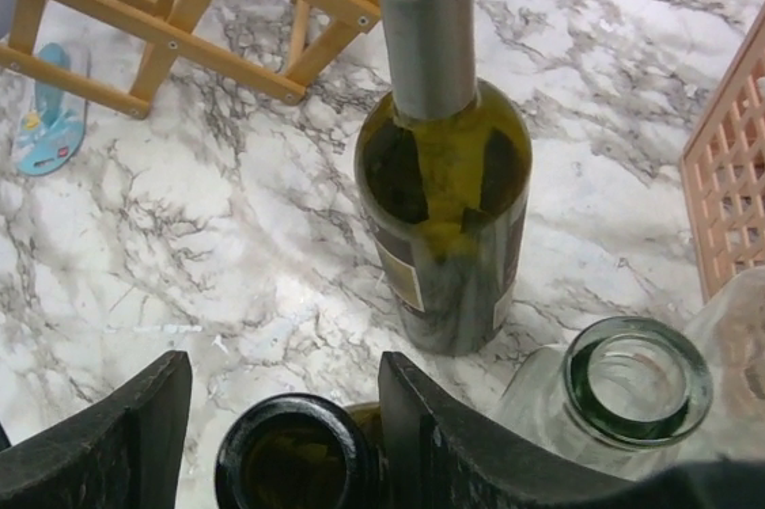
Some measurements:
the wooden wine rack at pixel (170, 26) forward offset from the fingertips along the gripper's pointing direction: 0.367 m
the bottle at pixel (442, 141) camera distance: 0.213 m
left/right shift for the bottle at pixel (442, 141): right by 0.054 m
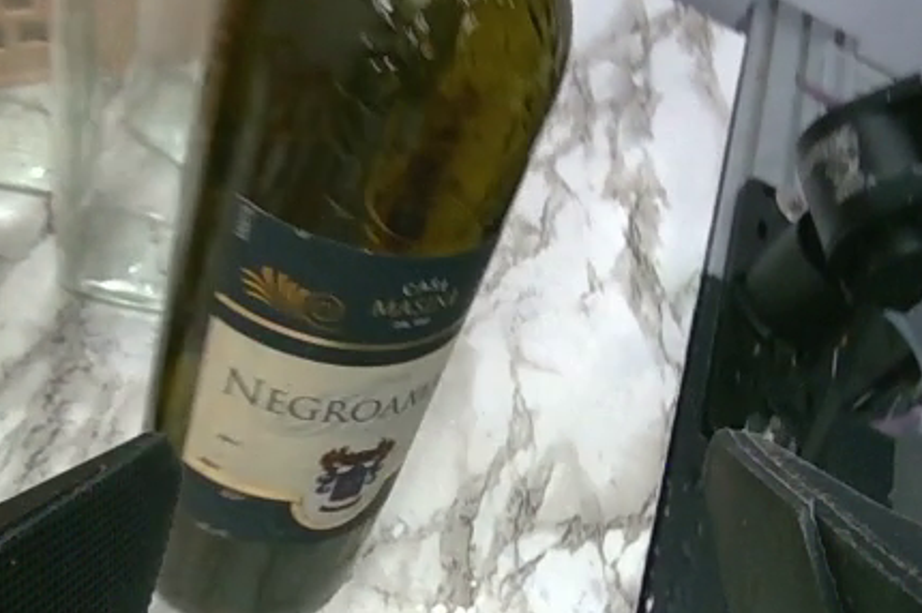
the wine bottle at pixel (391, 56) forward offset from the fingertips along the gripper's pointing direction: 0.069 m
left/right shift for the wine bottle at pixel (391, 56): left by 0.009 m
